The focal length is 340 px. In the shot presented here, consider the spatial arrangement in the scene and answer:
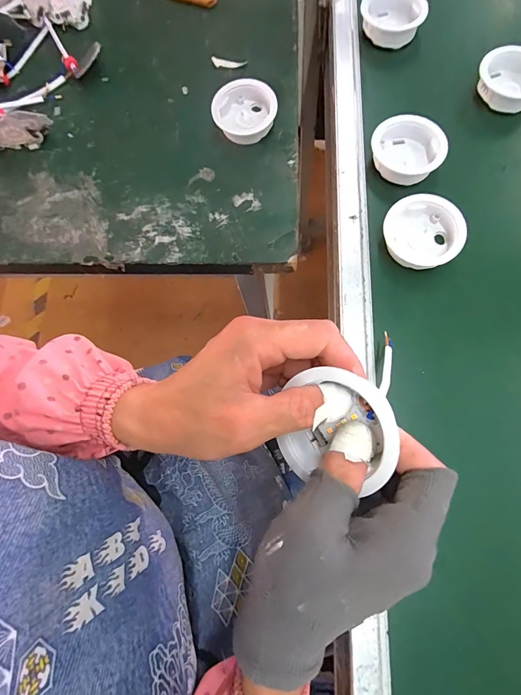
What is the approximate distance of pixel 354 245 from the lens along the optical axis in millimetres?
330

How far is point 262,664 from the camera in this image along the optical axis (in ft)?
0.519

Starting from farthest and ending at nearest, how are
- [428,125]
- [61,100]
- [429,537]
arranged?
1. [61,100]
2. [428,125]
3. [429,537]

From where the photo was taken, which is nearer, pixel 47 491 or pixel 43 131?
pixel 47 491

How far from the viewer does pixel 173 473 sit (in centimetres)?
34.2

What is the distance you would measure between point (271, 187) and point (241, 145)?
6.7 cm

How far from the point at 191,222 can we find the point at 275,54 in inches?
10.48

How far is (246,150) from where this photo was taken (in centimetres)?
41.0

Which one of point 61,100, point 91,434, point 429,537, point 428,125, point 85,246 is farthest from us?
point 61,100

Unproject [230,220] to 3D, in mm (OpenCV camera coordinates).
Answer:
(-32, -141, 387)

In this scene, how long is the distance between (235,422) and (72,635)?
0.138 m

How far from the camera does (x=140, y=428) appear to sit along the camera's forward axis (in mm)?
195

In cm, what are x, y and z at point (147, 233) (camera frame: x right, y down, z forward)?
(-12.3, -12.5, 39.0)

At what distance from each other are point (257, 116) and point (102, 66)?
0.210m

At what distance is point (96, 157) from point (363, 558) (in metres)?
0.483

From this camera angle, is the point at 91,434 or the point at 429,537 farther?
the point at 91,434

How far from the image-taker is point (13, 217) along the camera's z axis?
41.0 centimetres

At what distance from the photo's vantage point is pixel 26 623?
0.541 feet

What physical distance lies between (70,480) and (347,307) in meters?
0.247

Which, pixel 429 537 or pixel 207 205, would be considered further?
pixel 207 205

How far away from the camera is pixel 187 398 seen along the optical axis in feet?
0.605

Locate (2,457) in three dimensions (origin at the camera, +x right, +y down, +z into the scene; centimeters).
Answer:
(-13.6, 5.9, 19.2)

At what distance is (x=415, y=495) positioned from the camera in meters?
0.160
